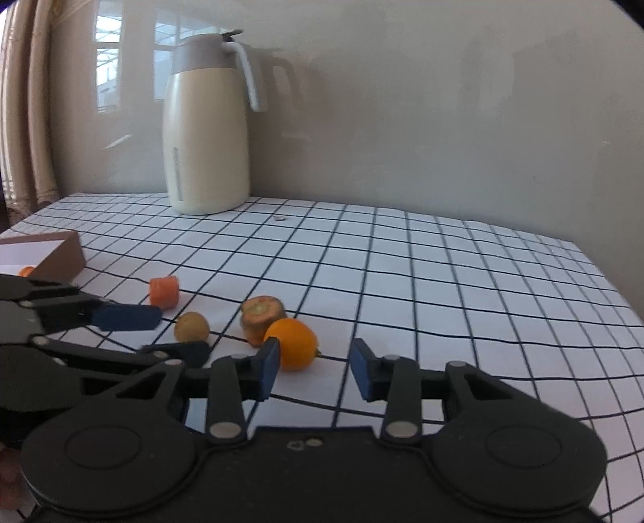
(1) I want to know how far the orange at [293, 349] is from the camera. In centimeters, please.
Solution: 15.0 cm
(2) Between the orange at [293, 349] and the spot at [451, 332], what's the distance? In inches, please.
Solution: 5.3 in
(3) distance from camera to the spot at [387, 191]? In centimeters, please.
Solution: 44.8 cm
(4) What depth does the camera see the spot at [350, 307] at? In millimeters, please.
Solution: 243 mm
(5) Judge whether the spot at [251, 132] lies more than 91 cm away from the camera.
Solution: No
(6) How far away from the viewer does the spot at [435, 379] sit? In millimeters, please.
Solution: 85 mm
